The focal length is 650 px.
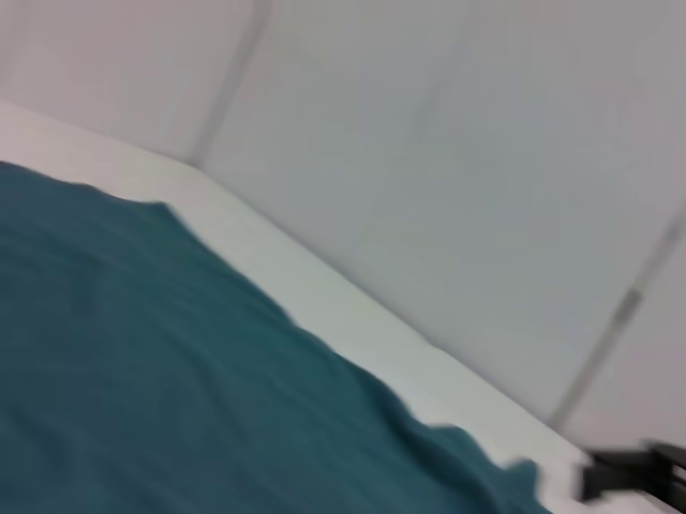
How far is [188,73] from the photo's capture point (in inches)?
43.52

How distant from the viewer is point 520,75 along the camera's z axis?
2.860 ft

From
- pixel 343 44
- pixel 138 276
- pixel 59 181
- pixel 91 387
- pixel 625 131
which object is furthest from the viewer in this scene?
pixel 343 44

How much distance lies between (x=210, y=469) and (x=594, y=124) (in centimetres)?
66.2

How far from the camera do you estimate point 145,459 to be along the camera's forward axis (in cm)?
33.6

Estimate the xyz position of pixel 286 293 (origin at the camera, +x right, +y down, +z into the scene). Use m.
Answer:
(-0.057, 0.037, 0.748)

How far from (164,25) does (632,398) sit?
855mm

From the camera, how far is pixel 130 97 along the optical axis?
1055 millimetres

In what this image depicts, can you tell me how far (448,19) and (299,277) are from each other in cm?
43.1

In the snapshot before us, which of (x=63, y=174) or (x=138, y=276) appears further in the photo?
(x=63, y=174)

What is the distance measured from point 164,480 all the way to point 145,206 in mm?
483

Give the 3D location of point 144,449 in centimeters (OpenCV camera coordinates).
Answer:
(-10.0, 9.8, 34.4)

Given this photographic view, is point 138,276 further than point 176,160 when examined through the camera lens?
No

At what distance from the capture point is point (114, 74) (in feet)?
3.34

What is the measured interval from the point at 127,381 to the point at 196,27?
0.82 metres

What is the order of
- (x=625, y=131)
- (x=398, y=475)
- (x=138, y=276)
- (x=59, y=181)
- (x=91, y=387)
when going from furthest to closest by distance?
(x=625, y=131) > (x=59, y=181) > (x=138, y=276) > (x=398, y=475) > (x=91, y=387)

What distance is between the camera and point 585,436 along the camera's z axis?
78.4 cm

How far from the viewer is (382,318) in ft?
2.87

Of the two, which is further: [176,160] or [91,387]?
[176,160]

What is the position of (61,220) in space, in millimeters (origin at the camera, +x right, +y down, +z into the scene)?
(-245, -37, 589)

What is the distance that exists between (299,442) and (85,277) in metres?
0.21

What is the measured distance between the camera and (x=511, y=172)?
865 mm

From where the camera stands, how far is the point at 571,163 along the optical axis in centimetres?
82.4
